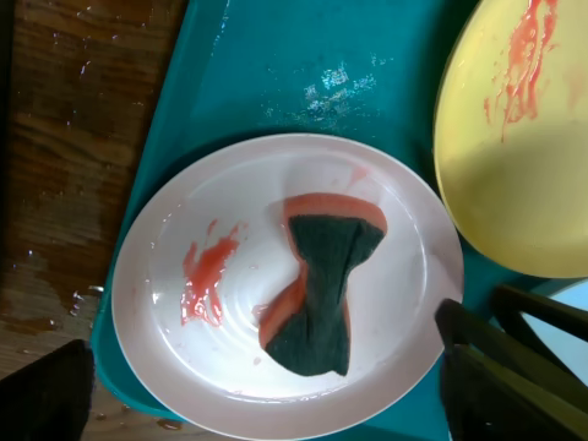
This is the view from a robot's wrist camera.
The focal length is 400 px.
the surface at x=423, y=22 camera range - 19.0 centimetres
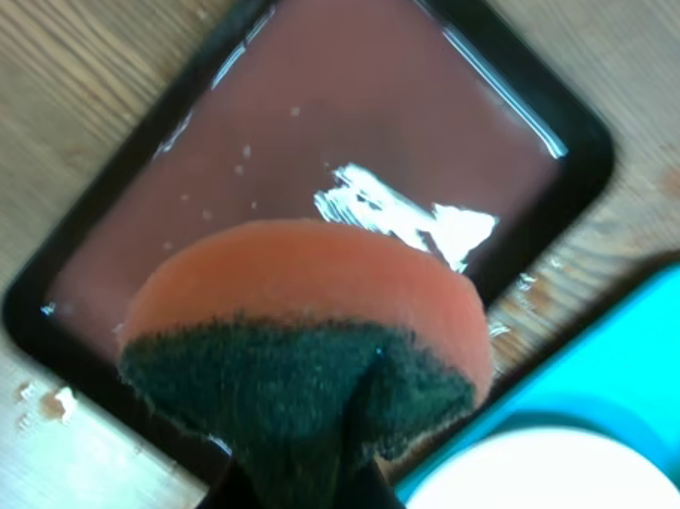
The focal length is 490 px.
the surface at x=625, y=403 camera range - 31.2 centimetres
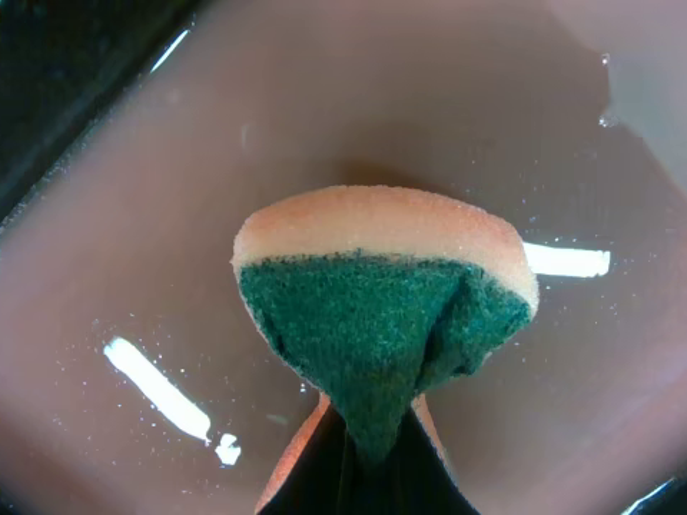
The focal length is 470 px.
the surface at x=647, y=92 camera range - 10.6 centimetres
